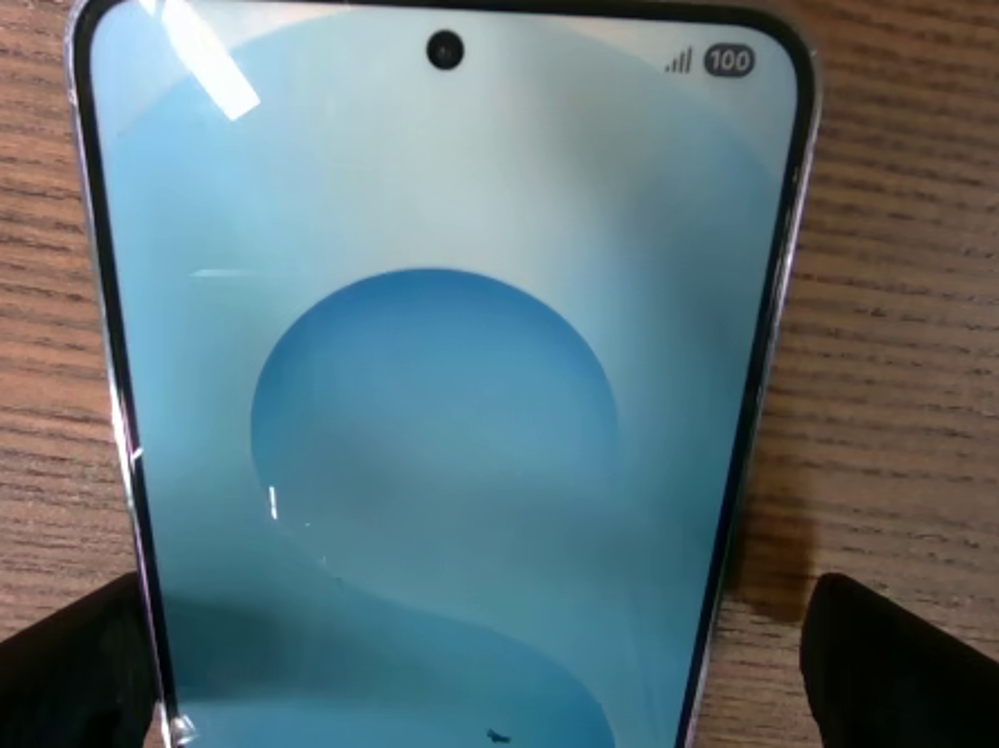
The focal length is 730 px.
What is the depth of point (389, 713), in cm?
10.1
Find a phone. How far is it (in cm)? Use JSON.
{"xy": [445, 185], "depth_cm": 7.6}
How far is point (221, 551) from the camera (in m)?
0.091
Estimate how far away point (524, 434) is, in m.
0.087
